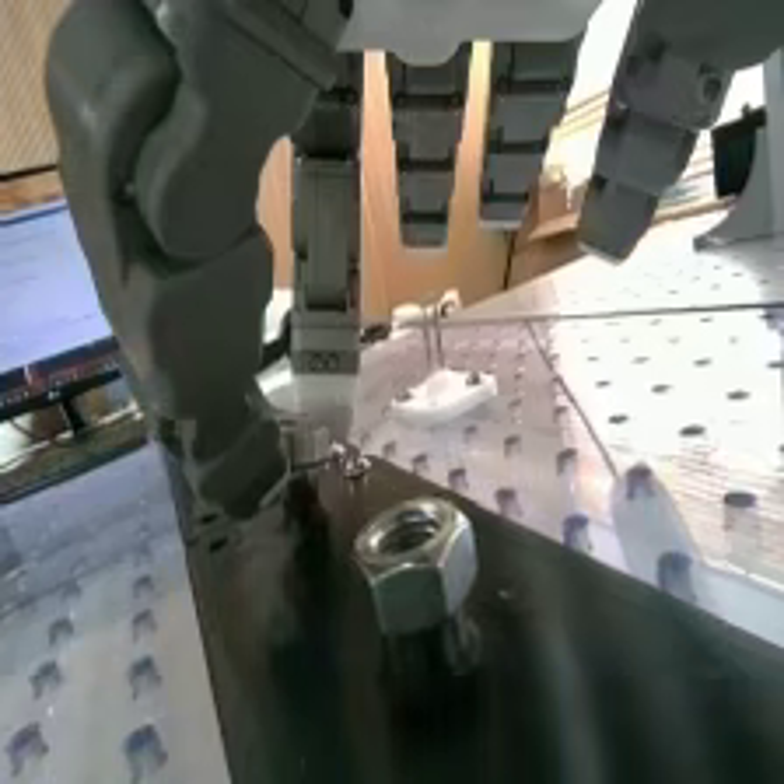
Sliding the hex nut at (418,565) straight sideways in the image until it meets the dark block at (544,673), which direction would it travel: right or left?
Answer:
Right.
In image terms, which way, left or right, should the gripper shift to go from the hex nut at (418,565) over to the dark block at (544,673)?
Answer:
Right.
